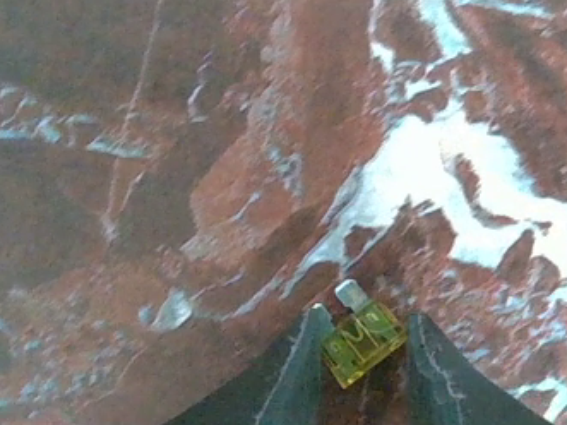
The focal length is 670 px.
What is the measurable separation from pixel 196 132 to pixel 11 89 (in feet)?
0.139

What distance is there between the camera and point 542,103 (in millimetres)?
146

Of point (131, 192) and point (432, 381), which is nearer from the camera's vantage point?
point (432, 381)

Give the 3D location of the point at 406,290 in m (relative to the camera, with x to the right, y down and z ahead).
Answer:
(0.028, 0.018, 0.149)

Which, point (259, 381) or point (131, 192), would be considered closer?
point (259, 381)

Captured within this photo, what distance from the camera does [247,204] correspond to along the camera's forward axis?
153mm

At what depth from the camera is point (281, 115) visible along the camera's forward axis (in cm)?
15.2

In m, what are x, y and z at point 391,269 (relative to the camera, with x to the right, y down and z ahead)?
(0.024, 0.013, 0.150)

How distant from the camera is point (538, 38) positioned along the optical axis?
0.480 ft

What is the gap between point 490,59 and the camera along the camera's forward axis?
0.484 ft

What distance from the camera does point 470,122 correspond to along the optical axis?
14.8 cm

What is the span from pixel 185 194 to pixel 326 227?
32mm

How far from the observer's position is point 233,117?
0.503 feet

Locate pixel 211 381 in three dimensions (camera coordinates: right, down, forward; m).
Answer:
(-0.016, 0.038, 0.154)

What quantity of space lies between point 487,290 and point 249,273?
5.4 centimetres

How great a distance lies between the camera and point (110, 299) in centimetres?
15.6

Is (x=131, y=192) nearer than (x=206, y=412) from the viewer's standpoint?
No

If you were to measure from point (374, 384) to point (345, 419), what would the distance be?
1.0cm

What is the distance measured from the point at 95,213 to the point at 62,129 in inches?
0.79

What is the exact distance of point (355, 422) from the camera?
150 mm

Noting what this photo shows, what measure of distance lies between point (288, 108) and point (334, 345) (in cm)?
5.3
